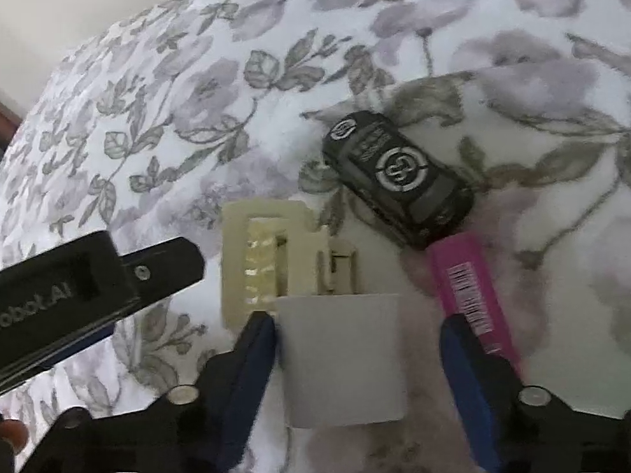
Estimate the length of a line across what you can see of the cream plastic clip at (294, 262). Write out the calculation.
Actual span ≈ 5.3 cm
Endpoints: (221, 266), (355, 260)
Apparent span = √((355 − 221)² + (266 − 260)²) = 134 px
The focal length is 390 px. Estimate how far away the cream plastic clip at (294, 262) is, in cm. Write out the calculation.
Depth = focal length × actual span / apparent span = 390 × 5.3 / 134 = 15.4 cm
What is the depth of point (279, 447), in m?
0.14
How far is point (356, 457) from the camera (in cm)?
12.6
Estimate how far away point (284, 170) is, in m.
0.19
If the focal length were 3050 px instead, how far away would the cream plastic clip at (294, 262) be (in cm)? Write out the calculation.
Depth = focal length × actual span / apparent span = 3050 × 5.3 / 134 = 120.6 cm
